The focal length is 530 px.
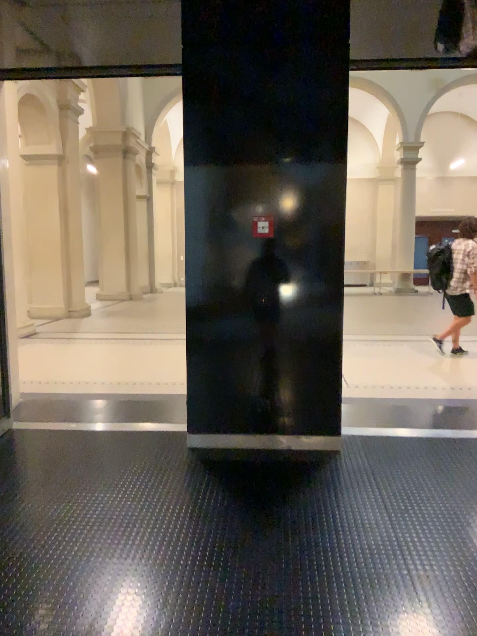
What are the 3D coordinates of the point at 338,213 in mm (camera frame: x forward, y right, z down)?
(3348, 619, -645)

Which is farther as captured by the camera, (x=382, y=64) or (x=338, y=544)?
(x=382, y=64)

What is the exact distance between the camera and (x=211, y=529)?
8.57 feet

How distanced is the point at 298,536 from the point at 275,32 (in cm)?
287

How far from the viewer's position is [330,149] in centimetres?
328

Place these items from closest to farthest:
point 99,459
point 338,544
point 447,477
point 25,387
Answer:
point 338,544 < point 447,477 < point 99,459 < point 25,387

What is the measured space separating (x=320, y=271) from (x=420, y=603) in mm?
1921

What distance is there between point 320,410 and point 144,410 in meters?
1.74

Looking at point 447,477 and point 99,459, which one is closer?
point 447,477

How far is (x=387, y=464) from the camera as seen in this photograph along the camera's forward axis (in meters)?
3.30

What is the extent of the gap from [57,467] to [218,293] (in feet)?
4.82

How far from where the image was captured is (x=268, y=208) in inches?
132

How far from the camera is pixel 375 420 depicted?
4129 millimetres

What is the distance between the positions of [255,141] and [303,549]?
2.33m

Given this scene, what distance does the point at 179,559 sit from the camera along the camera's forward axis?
237 centimetres

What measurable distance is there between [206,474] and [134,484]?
0.43 metres

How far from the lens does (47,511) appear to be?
9.09ft

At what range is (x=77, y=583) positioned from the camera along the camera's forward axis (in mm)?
2215

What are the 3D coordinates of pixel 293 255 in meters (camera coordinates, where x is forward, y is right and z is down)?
(3.37, 0.34, -0.38)

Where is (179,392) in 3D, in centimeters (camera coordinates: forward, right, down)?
(469, -53, 67)

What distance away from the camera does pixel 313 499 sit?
291cm

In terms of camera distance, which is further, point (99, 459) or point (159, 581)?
point (99, 459)

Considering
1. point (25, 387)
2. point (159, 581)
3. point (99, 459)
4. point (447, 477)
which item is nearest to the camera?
point (159, 581)
